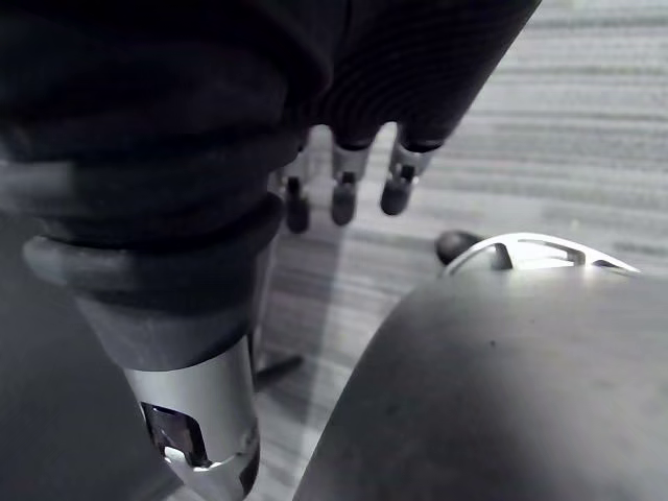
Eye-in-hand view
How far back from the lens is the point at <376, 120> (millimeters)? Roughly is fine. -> 102
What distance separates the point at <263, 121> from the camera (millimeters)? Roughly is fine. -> 51
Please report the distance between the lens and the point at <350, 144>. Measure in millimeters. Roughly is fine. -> 124
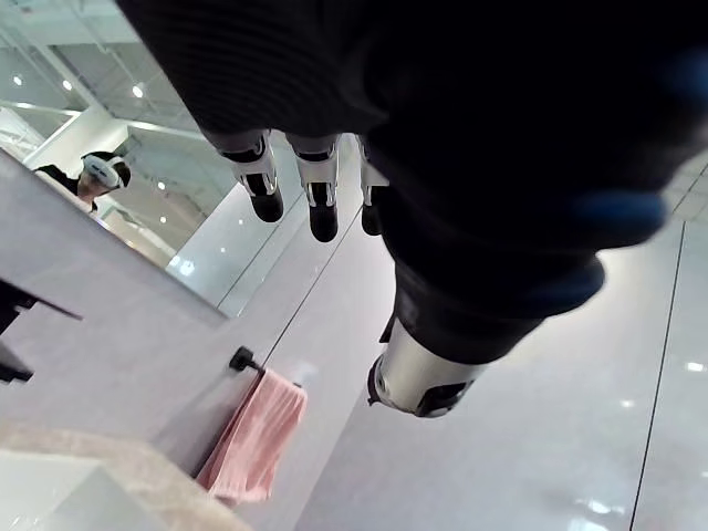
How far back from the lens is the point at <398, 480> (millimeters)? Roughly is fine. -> 1102
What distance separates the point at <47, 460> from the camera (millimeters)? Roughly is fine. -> 402
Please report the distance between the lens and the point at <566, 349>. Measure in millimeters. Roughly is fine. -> 1194
